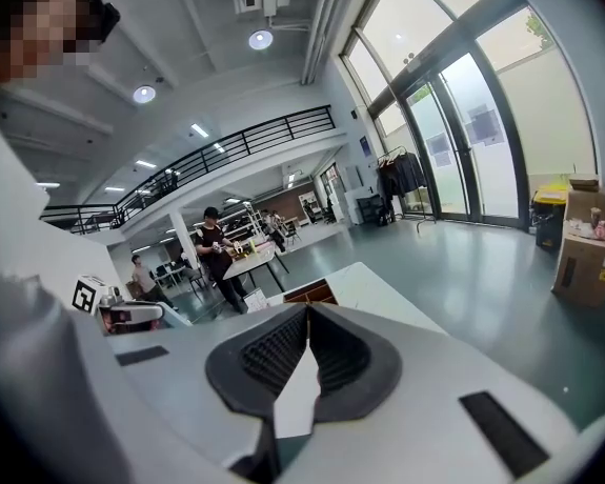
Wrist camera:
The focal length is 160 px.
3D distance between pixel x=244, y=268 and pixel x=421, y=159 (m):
3.30
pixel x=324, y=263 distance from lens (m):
2.97
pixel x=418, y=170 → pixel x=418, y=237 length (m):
1.16
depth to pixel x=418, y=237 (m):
2.25
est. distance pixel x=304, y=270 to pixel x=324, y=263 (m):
0.41
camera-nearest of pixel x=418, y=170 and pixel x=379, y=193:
pixel x=418, y=170
